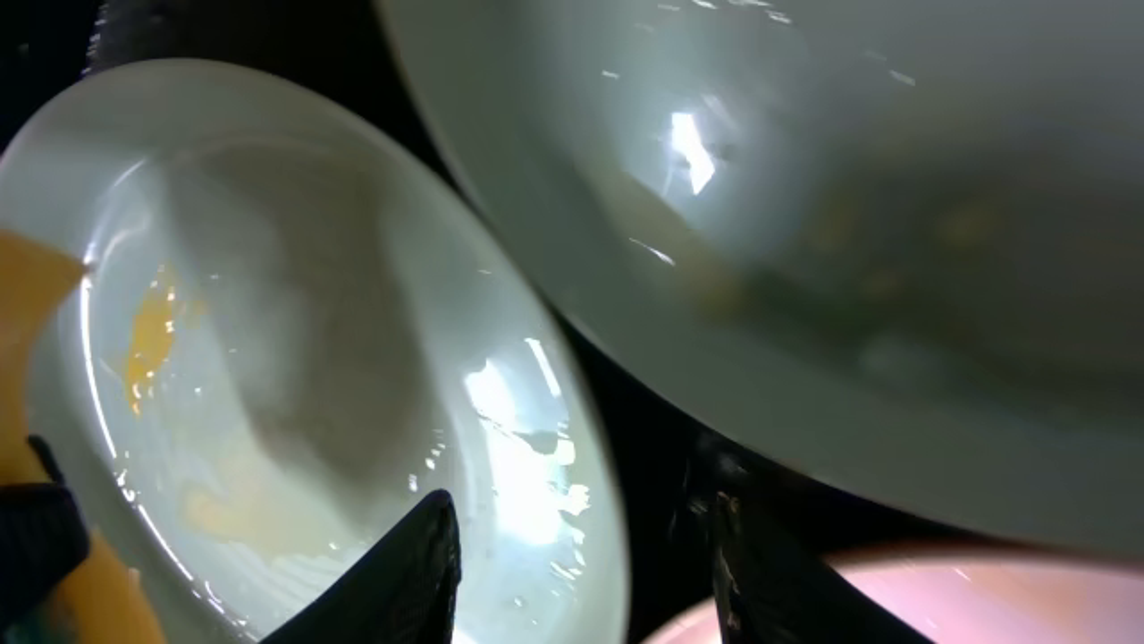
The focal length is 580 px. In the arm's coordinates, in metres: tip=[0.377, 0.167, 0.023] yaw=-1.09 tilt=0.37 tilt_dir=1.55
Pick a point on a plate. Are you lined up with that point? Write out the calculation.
Plate: at (304, 367)
Where the gripper would land: (612, 453)
Gap right in the picture ≈ -0.079 m
Gap up in the picture ≈ 0.010 m
Picture right, in the arm's axes = (cos(yaw), sin(yaw)) = (cos(-1.09), sin(-1.09)) = (0.462, -0.887)
Picture up, in the arm's axes = (-sin(yaw), cos(yaw)) = (0.887, 0.462)
Move = gap right × picture right + gap up × picture up = -0.079 × (0.462, -0.887) + 0.010 × (0.887, 0.462) = (-0.028, 0.075) m
Goal = tip + move = (0.377, 0.167) + (-0.028, 0.075) = (0.349, 0.242) m
Length of the move = √((-0.028)² + 0.075²) = 0.080 m
Lined up (within 0.02 m)? 0.080 ≥ 0.02, so no
